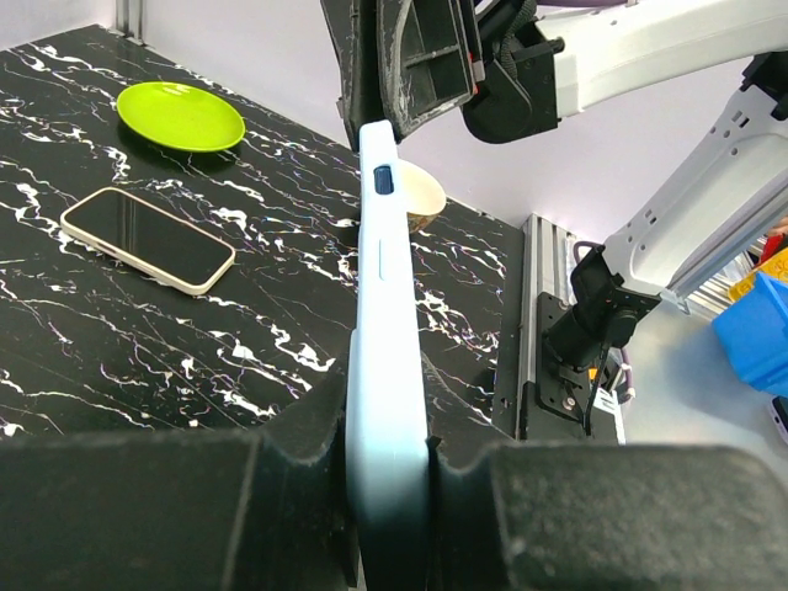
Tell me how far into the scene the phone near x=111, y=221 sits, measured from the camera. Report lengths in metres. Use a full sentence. The phone near x=111, y=221 has a depth from the camera of 0.466 m.
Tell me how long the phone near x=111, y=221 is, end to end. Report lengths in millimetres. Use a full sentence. Along its longest axis, the phone near x=111, y=221 measures 154 mm.
